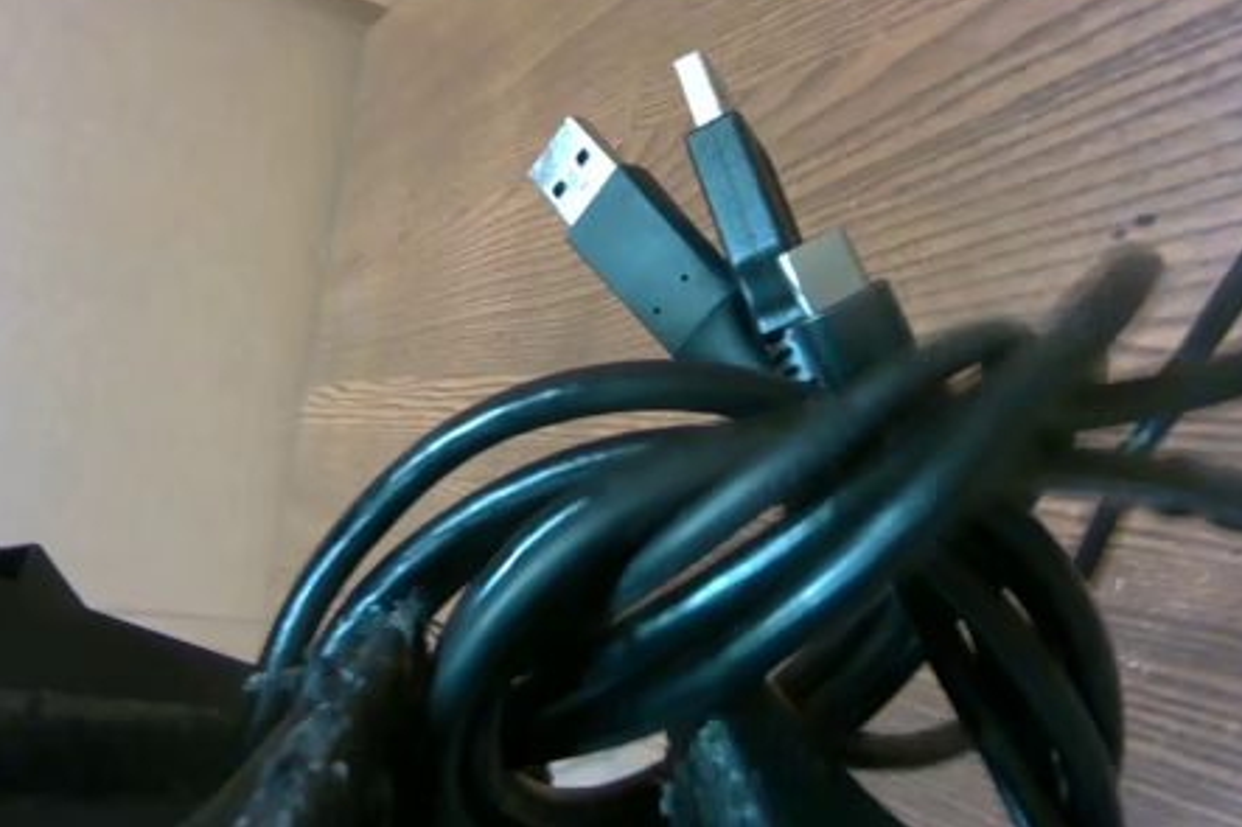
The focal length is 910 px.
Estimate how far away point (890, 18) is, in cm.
34.2
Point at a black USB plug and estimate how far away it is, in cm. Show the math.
Location: (637, 239)
Edges: (614, 290), (692, 221)
Span in the image = √((692 - 614)² + (290 - 221)²) = 104 px
Actual span ≈ 1.3 cm
Depth = focal length · actual span / span in the image = 910 · 1.3 / 104 = 11.4 cm
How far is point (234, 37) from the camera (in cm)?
89.2
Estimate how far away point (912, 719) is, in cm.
27.9
